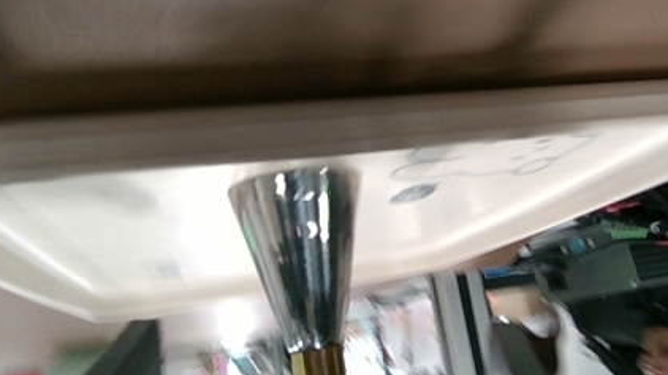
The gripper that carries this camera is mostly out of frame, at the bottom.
side-to-side offset of the metal jigger located at (296, 212) from fingertips
0.3 inches to the left

